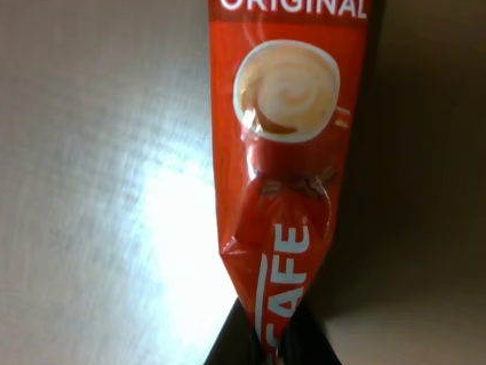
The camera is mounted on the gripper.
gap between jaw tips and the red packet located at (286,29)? 7.1 centimetres
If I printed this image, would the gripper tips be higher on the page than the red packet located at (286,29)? no
